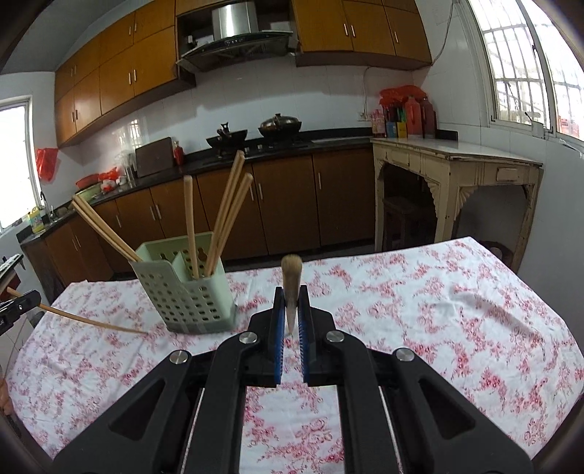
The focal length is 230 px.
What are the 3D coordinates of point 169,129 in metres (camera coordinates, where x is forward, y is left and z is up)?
(1.676, 1.115, 0.984)

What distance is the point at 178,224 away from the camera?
147.9 centimetres

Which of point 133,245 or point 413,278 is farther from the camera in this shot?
point 133,245

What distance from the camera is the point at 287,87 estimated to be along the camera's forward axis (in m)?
1.61

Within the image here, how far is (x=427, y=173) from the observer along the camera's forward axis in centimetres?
75.0

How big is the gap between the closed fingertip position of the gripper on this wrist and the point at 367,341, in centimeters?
20.8

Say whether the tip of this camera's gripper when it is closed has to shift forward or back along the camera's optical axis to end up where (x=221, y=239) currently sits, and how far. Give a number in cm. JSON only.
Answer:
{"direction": "forward", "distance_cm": 12.0}

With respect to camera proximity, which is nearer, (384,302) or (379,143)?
(384,302)

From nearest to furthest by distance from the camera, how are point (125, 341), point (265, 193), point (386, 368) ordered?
point (386, 368) < point (125, 341) < point (265, 193)

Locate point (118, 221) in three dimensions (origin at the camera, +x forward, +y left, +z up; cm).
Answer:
(142.0, 139.9, 12.5)

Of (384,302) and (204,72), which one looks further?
(204,72)

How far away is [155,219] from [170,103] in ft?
3.62

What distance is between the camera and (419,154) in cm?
76.8

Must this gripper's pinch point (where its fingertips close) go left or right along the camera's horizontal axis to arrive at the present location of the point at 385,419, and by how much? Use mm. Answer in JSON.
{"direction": "right", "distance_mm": 23}

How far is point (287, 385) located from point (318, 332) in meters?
0.20

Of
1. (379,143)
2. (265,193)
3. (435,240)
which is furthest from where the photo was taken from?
(265,193)

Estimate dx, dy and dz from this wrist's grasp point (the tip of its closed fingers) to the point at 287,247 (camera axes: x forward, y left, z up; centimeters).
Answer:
(150.0, 3.4, -3.9)

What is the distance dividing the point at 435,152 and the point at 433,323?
64.4 centimetres

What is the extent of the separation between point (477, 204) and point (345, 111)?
132.8 centimetres

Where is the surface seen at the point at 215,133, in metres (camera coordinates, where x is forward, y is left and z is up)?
(1.736, 0.665, 0.900)

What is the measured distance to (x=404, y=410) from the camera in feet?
0.15

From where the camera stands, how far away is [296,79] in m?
1.58

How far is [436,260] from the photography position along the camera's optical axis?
410 mm

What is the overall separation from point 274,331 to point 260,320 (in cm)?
1.1

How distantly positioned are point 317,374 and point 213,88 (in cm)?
211.7

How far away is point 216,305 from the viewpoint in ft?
0.99

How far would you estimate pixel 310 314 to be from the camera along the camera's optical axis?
9.4cm
